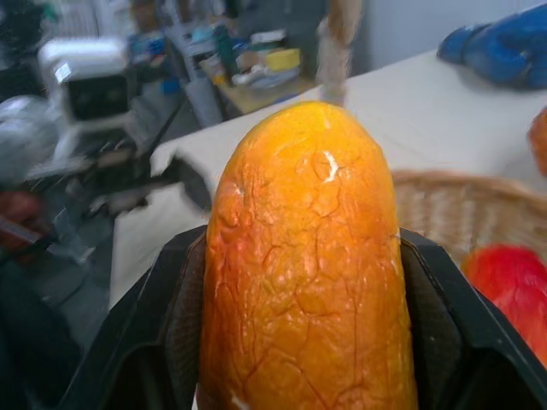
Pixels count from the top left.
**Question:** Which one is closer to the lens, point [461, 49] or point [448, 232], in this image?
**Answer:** point [448, 232]

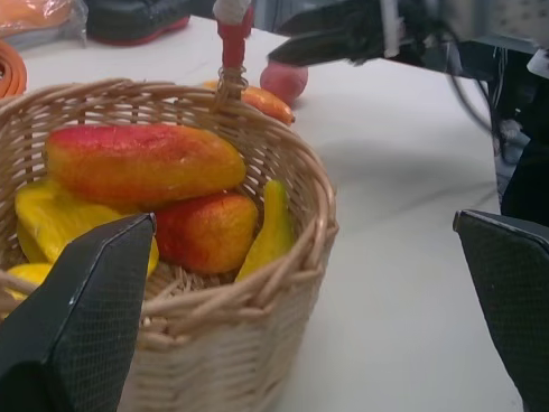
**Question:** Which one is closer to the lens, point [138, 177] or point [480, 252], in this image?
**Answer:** point [480, 252]

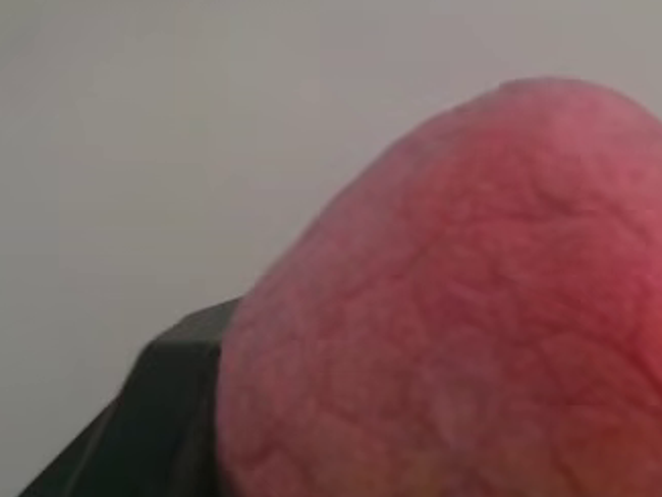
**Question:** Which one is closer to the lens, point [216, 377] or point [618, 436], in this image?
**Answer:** point [618, 436]

